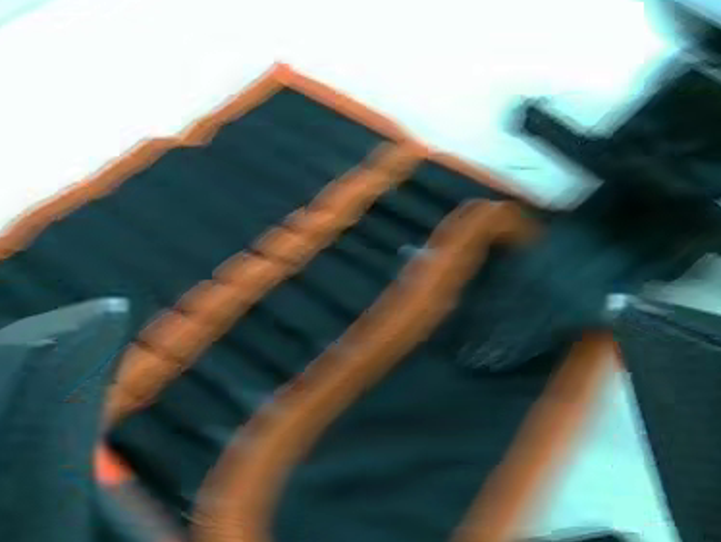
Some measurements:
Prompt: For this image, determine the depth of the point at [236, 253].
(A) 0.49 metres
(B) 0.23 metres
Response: B

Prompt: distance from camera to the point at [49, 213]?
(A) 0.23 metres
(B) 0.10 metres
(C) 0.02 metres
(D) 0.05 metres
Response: A

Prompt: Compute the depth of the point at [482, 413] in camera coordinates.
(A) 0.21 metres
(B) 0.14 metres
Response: A

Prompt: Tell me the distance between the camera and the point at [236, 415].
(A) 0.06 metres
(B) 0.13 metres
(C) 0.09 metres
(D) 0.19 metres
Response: D

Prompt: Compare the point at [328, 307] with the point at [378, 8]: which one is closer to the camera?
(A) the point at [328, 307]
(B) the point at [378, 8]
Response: A

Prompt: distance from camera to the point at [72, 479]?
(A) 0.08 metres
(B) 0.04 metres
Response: A

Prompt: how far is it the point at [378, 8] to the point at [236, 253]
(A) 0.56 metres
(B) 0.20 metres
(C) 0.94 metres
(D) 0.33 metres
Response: B

